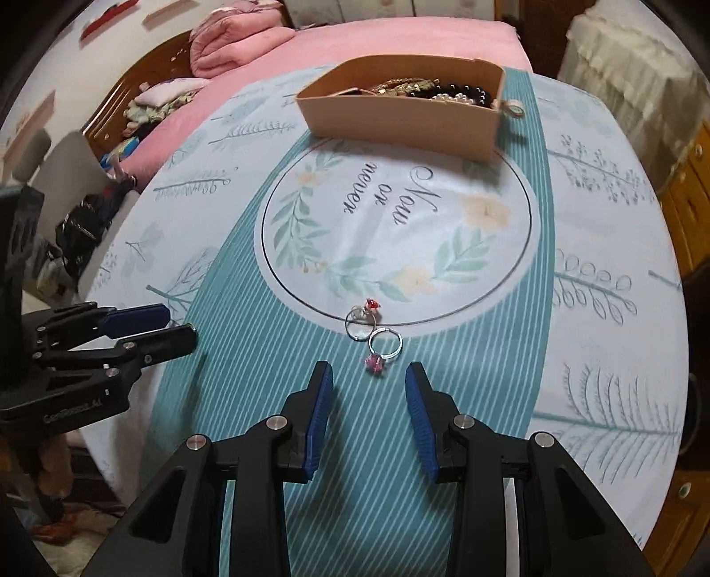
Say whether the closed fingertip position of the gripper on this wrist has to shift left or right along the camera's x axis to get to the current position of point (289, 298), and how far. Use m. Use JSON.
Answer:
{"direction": "left", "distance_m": 0.048}

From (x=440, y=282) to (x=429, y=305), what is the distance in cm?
1.5

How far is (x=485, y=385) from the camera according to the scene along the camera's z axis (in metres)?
0.121

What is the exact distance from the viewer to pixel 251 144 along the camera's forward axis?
250mm

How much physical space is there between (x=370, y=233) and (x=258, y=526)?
0.159 m

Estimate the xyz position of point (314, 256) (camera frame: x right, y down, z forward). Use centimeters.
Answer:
(-3.3, -3.1, 16.8)

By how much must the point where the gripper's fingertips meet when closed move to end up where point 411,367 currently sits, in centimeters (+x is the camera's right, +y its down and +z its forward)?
(1.8, -1.0, -1.4)

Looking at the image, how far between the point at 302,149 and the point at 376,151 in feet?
0.244

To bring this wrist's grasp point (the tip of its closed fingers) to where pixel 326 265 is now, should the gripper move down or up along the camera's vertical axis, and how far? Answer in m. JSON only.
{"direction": "up", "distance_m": 0.061}

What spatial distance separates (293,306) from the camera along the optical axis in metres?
0.158

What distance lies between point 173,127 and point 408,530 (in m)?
1.422

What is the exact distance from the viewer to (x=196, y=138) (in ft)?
1.045

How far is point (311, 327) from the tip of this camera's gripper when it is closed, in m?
0.045

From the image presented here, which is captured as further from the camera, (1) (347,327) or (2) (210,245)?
(2) (210,245)

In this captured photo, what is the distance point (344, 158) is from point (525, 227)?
149 millimetres

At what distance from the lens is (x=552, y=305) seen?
127mm

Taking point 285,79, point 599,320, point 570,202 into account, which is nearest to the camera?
point 599,320

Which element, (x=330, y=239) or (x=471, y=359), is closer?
(x=471, y=359)

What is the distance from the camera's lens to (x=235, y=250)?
187mm

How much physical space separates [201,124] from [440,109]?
0.450 m

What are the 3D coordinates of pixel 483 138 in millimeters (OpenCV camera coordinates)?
(82, -118, 153)

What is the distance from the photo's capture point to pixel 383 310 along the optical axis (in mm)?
146

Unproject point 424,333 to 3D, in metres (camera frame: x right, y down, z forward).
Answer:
(0.030, 0.014, 0.137)

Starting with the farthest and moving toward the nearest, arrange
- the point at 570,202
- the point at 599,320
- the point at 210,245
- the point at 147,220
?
the point at 147,220 > the point at 210,245 > the point at 570,202 > the point at 599,320

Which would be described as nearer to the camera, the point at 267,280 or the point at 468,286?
the point at 468,286

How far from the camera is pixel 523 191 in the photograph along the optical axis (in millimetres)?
158

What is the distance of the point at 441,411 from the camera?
0.085 meters
